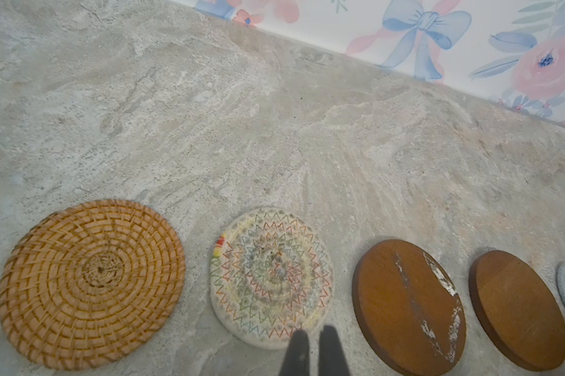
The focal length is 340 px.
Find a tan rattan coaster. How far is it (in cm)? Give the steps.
Pixel: (91, 285)
Opposite edges: (66, 210), (116, 359)
Apparent size = sqrt((116 - 66)^2 + (359 - 210)^2) = 157 px
Real size ≈ 10.4 cm
Depth = focal length * real size / apparent size = 340 * 10.4 / 157 = 22.5 cm
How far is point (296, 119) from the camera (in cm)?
39.4
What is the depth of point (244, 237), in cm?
27.9
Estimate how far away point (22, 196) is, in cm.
24.3
